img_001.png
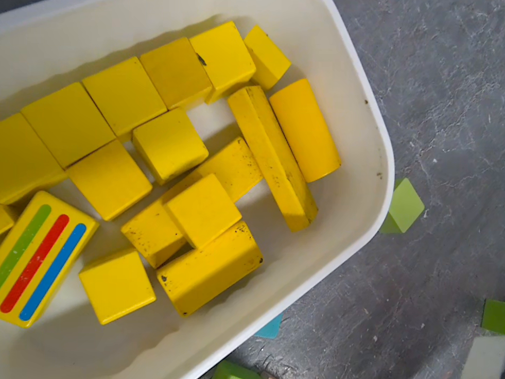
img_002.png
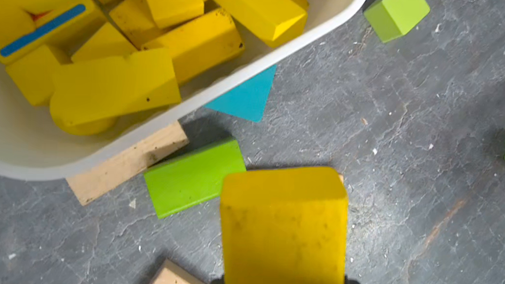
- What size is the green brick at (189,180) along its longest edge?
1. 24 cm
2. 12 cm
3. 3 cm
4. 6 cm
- 4
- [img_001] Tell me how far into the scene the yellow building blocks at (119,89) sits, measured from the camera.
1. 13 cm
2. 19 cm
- 2
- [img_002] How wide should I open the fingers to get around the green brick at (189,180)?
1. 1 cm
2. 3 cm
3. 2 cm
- 2
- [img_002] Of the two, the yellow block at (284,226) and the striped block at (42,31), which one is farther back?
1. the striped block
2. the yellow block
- 1
